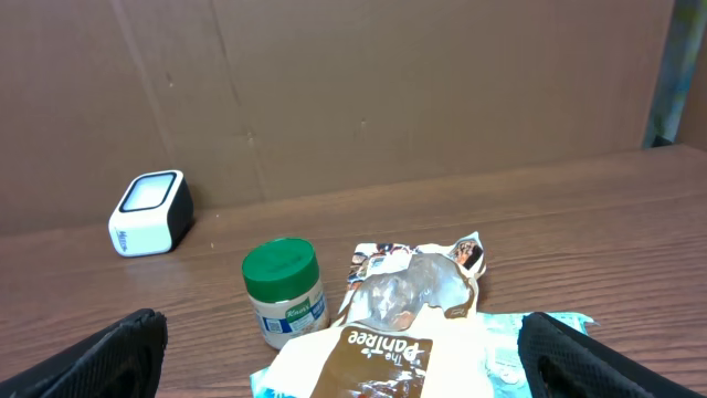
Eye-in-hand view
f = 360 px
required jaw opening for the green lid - 6.2 cm.
